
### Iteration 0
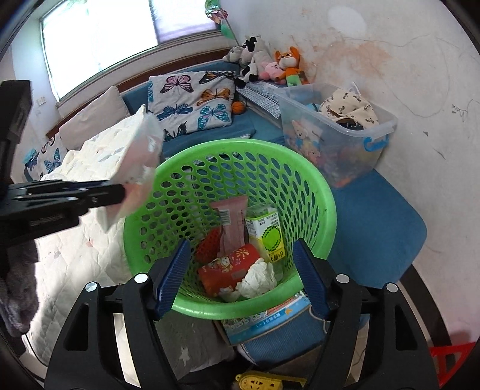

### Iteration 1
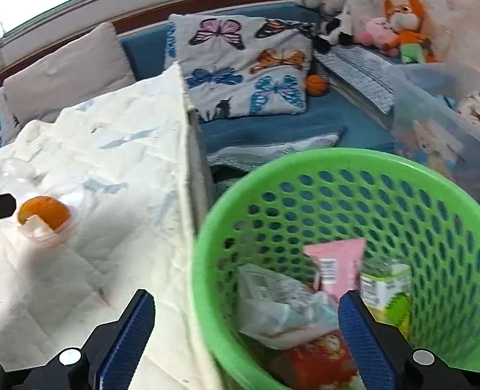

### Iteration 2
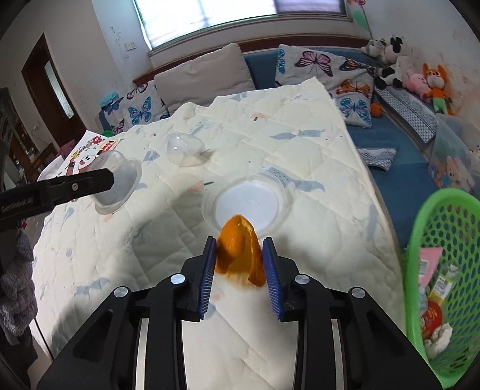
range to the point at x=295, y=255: 17.1 centimeters
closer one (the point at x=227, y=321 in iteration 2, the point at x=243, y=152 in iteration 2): the point at x=227, y=321 in iteration 2
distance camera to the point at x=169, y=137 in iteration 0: 102.6 centimeters
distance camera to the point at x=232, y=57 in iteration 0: 104.6 centimeters
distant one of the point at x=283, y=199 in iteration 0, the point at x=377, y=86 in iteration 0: the point at x=377, y=86 in iteration 0
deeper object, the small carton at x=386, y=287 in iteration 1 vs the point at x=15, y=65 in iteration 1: the point at x=15, y=65 in iteration 1
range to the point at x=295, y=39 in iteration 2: 97.5 centimeters
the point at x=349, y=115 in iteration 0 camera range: 48.5 centimeters
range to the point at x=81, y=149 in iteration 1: 44.3 centimeters
